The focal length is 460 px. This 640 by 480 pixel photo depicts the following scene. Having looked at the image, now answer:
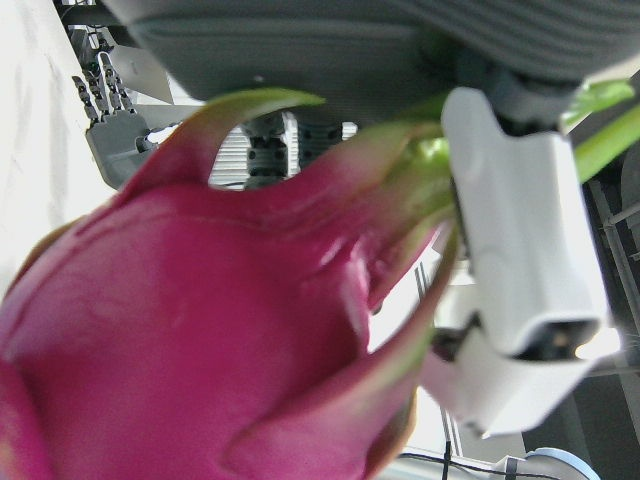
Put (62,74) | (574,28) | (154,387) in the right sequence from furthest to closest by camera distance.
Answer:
(62,74), (154,387), (574,28)

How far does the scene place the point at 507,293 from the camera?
0.07 metres

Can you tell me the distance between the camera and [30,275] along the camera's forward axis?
0.11 m

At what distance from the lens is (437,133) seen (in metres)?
0.10

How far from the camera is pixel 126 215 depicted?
0.334ft

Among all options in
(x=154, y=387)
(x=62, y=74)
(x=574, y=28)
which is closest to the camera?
(x=574, y=28)

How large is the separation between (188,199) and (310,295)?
3.4 cm

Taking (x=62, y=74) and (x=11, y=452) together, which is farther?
(x=62, y=74)

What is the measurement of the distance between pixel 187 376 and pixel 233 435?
0.01 meters

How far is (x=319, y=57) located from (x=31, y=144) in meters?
0.82

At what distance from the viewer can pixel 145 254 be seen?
0.10m

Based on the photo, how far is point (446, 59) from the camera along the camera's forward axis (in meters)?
0.09

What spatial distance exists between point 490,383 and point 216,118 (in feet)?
0.26

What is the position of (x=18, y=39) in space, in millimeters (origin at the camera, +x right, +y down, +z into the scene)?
(-475, -311, 721)

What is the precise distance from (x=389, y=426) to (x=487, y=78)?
74 mm

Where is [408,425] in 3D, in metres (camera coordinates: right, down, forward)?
(0.020, 0.043, 0.105)

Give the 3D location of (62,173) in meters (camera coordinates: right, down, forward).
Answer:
(-0.491, -0.122, 0.876)

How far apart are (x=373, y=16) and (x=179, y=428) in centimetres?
8.6

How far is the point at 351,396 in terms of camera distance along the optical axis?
0.299 ft

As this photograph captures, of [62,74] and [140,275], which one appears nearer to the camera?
[140,275]

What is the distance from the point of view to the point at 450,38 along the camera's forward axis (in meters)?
0.08

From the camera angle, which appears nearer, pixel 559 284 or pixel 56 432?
pixel 559 284

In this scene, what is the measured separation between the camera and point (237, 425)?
0.298 feet
